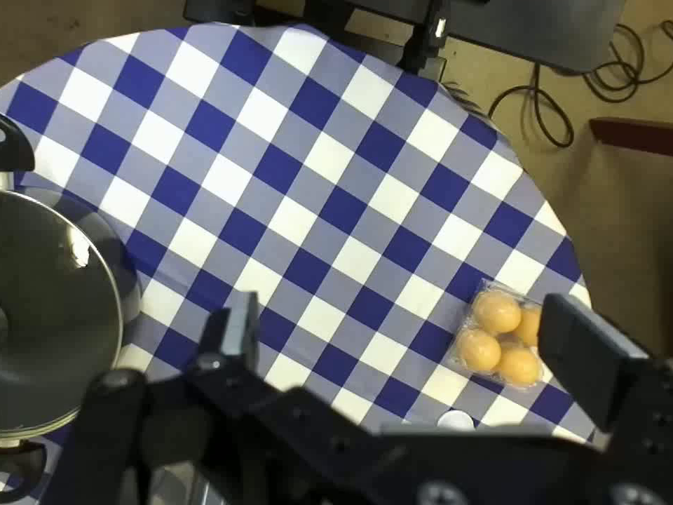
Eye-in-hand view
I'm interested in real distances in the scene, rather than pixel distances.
What distance separates the spot at (626, 274) from the spot at (310, 439)? No need to be exact. Write numbers in words.
one hundred sixty-five centimetres

Distance of the spot at (662, 337) from the lens? No need to be exact. Write numbers in words.
one hundred fifty-seven centimetres

Depth of the spot at (144, 315) from the viewer? No need to be exact. Write numbers in words.
fifty-eight centimetres

